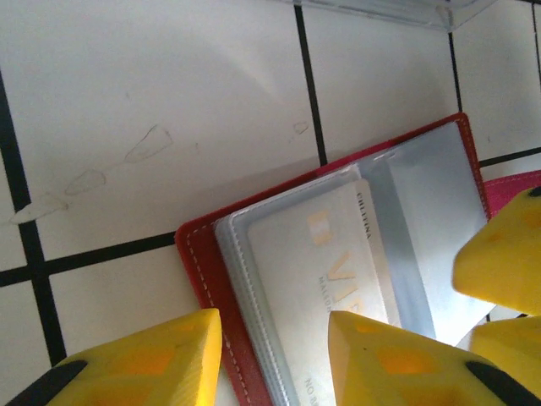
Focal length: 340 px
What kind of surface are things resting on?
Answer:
A white surface with black grid lines
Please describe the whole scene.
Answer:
An open red card holder with clear plastic sleeves lies on a white surface marked with black lines. Pale cards sit in one of the sleeves, and part of a clear plastic object shows at the top edge. Yellow gripper fingers with black parts reach in from the bottom and right of the view.
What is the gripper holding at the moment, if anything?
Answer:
Nothing appears to be held
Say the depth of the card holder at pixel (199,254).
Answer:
That's 4.1 in.
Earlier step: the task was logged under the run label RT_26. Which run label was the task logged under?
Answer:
The task was logged under the run label RT_26.
